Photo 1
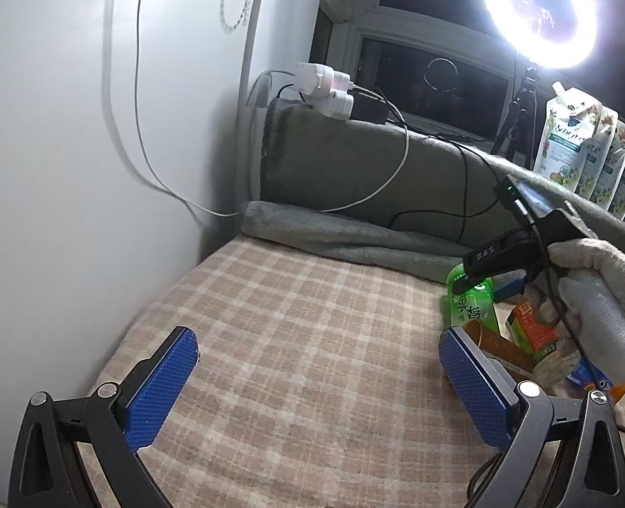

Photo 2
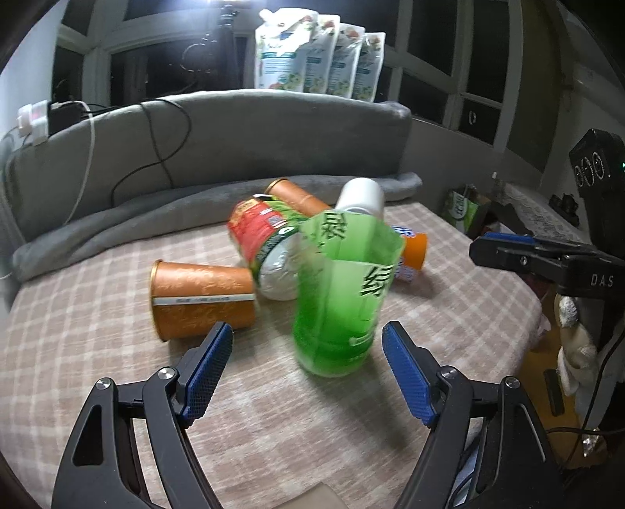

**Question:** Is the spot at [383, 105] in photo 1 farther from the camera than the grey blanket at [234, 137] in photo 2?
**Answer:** yes

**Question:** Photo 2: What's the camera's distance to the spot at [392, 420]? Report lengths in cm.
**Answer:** ~14.9 cm

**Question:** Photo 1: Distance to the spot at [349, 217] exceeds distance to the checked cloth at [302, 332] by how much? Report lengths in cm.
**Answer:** ~15.3 cm

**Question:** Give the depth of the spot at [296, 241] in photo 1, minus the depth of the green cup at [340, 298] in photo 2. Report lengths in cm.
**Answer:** 28.9 cm

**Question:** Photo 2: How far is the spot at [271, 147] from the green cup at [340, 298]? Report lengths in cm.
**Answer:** ~31.4 cm

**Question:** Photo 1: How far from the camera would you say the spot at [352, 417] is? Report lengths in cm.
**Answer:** ~21.2 cm

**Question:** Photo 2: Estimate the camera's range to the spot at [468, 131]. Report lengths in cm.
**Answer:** ~141.5 cm

